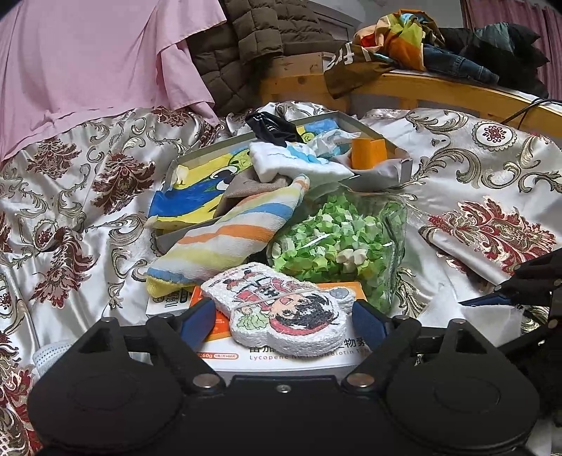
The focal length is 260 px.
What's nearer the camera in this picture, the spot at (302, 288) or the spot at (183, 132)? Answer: The spot at (302, 288)
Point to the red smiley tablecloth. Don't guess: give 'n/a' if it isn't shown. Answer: n/a
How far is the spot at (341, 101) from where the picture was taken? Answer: 23.8 inches
